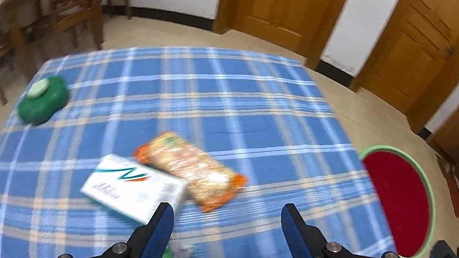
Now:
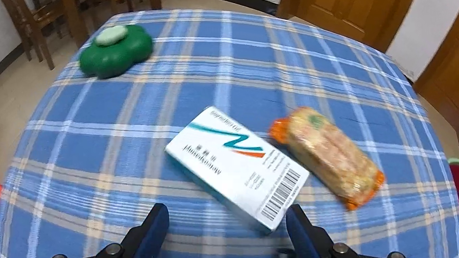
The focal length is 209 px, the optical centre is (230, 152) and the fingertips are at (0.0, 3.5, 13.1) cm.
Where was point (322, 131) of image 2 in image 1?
[173, 150]
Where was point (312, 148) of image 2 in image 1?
[163, 166]
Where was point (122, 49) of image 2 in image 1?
[45, 101]
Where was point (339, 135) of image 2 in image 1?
[193, 150]
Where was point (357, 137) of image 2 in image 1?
[225, 148]
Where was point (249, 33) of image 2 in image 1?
[146, 68]
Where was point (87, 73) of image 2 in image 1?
[25, 121]
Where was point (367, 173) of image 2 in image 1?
[219, 179]
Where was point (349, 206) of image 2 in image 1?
[204, 208]
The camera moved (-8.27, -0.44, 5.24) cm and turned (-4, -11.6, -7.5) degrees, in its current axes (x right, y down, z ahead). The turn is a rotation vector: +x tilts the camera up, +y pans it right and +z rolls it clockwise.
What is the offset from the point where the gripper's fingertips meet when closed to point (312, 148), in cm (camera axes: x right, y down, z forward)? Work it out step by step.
Same point in image 1: (163, 166)
Lens distortion: small
With the camera's turn undone = (163, 166) rotated by (4, 11.6, 7.5) degrees = (207, 145)
Disparity in x = 207 - 312 = -105 px
Pixels from centre = 207 - 230 = -23 px
Depth = (focal length * move right - pixels from centre * move ahead) / disparity = (209 * (-8.27) - (-23) * 5.24) / (-105) = (-1728.43 - (-120.52)) / (-105) = -1607.91 / (-105) = 15.3 cm
Right of the camera: about 6.3 cm
Down from the camera: about -0.3 cm
Offset = (right, down, depth) - fingertips = (6.3, -0.3, 15.3) - (0.0, 3.5, 13.1) = (6.3, -3.8, 2.2) cm
Is that point where the fingertips would close? no
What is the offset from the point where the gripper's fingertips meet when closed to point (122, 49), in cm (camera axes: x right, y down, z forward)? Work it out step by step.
Same point in image 1: (45, 101)
Lens distortion: too large to triangulate
Estimated depth: about 18.7 cm
Right of the camera: about -11.8 cm
Down from the camera: about -11.3 cm
Offset = (right, down, depth) - fingertips = (-11.8, -11.3, 18.7) - (0.0, 3.5, 13.1) = (-11.8, -14.8, 5.6) cm
Is that point where the fingertips would close? no
